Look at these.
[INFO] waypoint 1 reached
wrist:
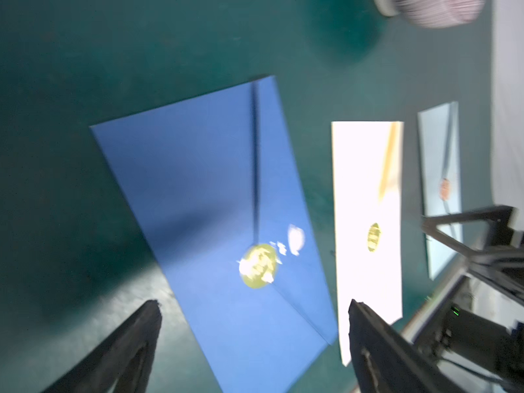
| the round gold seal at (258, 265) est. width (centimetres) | 3.0 |
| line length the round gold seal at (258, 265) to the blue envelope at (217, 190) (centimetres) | 6.0 |
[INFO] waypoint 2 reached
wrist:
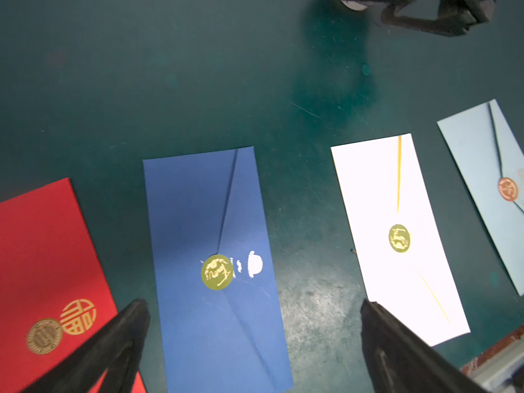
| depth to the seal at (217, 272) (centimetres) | 20.8 |
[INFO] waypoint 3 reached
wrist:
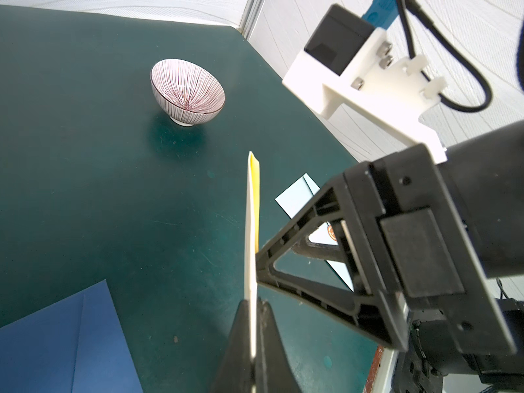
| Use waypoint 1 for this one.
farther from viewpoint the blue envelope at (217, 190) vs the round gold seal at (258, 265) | round gold seal |
